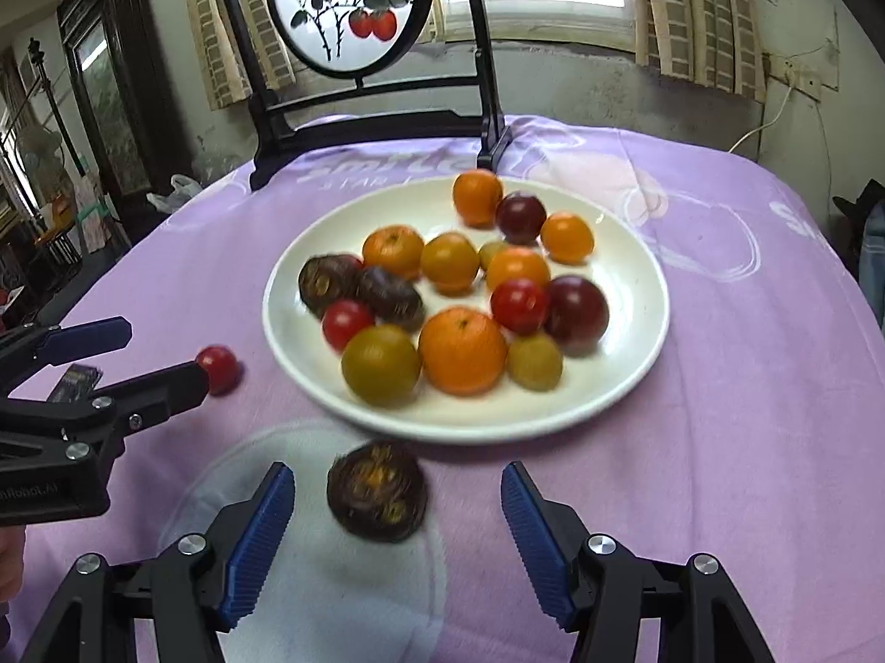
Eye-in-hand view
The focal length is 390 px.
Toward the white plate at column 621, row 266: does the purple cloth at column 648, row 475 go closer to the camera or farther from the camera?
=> farther
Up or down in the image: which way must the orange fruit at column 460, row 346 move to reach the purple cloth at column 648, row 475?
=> down
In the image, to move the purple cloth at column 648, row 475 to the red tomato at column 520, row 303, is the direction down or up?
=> up
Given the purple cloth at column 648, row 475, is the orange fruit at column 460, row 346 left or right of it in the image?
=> left
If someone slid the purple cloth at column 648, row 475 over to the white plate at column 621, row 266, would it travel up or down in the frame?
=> up
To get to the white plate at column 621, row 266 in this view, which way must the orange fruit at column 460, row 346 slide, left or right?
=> right
